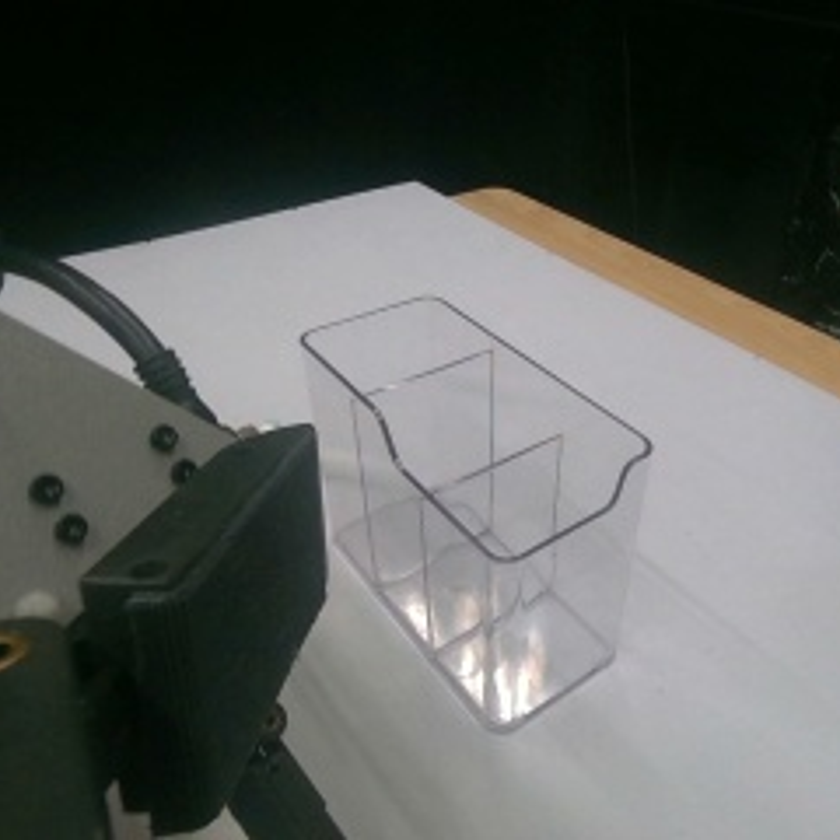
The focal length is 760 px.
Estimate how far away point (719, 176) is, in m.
1.62
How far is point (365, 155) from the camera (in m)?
1.14
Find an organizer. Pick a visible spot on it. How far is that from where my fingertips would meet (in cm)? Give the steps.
Where the fingertips would meet: pixel (574, 478), depth ≈ 11.2 cm
Organizer: pixel (484, 470), depth ≈ 25.2 cm
Forward = object depth − fingertip depth = 25.2 − 11.2 = 14.0 cm
Right of the fingertips ≈ -1.8 cm
Down from the fingertips ≈ 0.8 cm
Straight-line distance = √(forward² + right² + down²) = √(14.0² + (-1.8)² + 0.8²) = 14.1 cm
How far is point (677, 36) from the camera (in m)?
1.49
